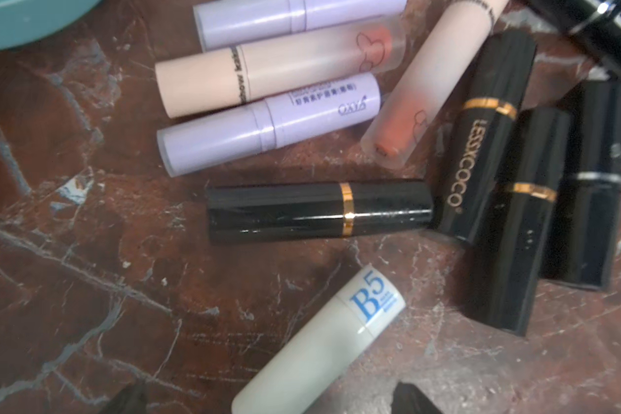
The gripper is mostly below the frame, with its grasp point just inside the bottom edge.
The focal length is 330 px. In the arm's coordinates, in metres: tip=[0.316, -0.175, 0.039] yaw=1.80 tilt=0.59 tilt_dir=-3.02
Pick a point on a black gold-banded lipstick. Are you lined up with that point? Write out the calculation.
Black gold-banded lipstick: pixel (315, 210)
Going straight down, the gripper lands at: (262, 379)
Offset right in the image ~ 0.019 m
Offset up in the image ~ 0.053 m
Image right, in the arm's axes = (cos(yaw), sin(yaw)) = (cos(1.80), sin(1.80)) = (-0.227, 0.974)
Image up, in the arm's axes = (-sin(yaw), cos(yaw)) = (-0.974, -0.227)
Move = offset right * image right + offset up * image up = 0.019 * (-0.227, 0.974) + 0.053 * (-0.974, -0.227) = (-0.056, 0.006) m
Goal = tip + move = (0.316, -0.175) + (-0.056, 0.006) = (0.260, -0.169) m
Length of the move = sqrt((-0.056)**2 + 0.006**2) = 0.056 m
Lined up (within 0.02 m)? 0.056 >= 0.02, so no
